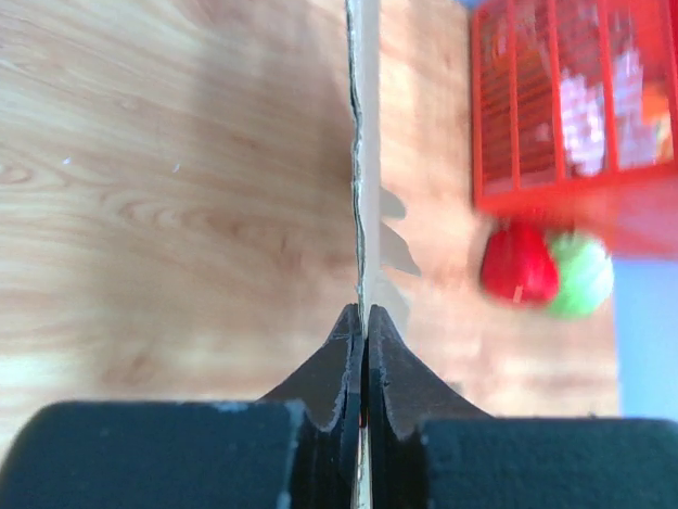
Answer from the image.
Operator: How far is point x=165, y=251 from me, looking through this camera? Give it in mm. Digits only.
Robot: 307
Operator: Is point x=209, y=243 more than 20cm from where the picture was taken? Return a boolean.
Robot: True
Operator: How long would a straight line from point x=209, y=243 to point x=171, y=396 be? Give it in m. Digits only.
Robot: 0.102
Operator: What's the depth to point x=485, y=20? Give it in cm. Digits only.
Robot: 53.5
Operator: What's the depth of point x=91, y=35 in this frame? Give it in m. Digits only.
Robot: 0.297
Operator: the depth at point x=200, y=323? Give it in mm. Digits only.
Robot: 315
